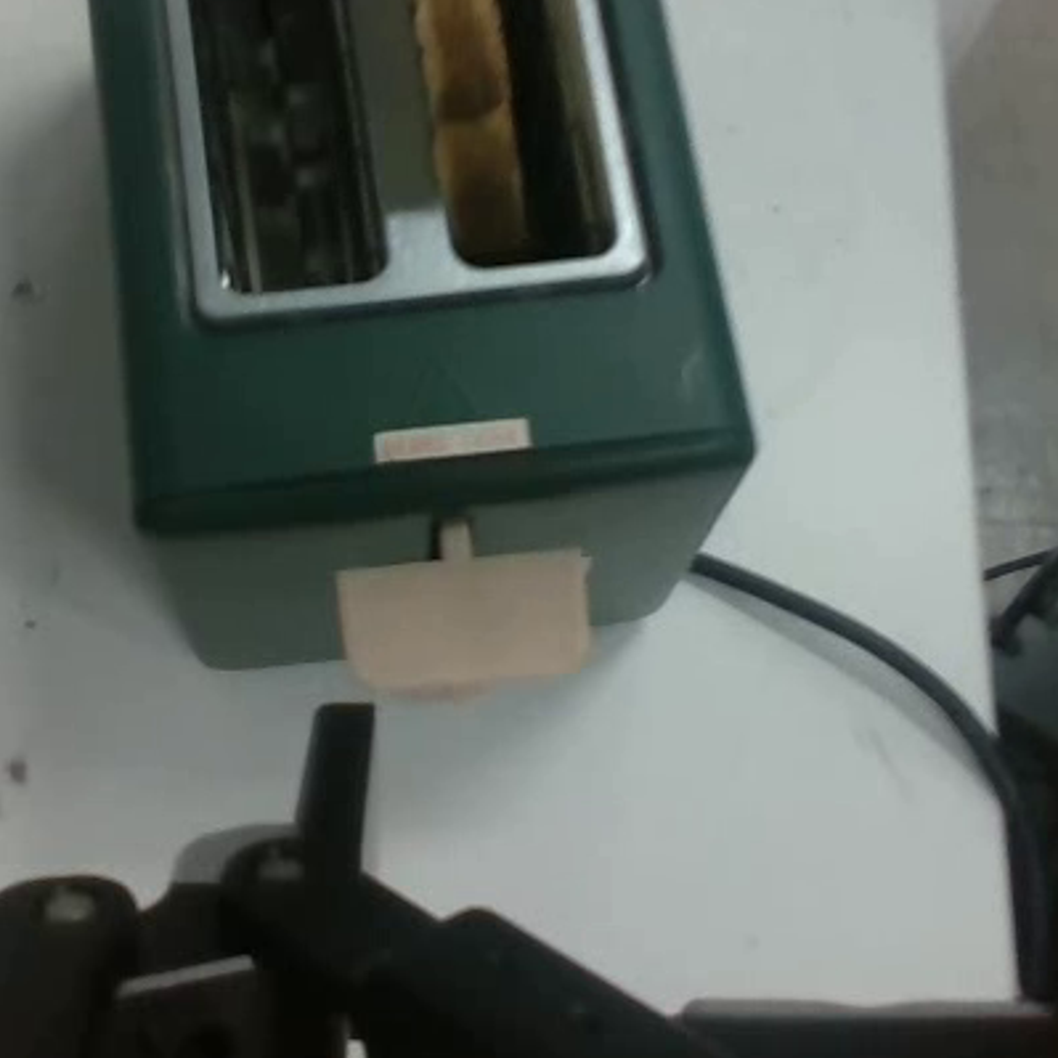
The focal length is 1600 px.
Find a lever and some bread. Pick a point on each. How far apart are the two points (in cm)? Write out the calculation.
Lever: pixel (462, 627), depth ≈ 32.0 cm
Bread: pixel (462, 41), depth ≈ 30.6 cm
Difference across the image ≈ 11.3 cm
Depth difference = 32.0 − 30.6 = 1.4 cm
Distance = √(difference across the image² + depth difference²) = √(11.3² + 1.4²) = 11.4 cm
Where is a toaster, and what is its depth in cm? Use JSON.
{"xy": [428, 425], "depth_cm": 31.8}
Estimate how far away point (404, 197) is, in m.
0.336
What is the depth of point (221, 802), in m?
0.446
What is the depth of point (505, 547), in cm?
35.3
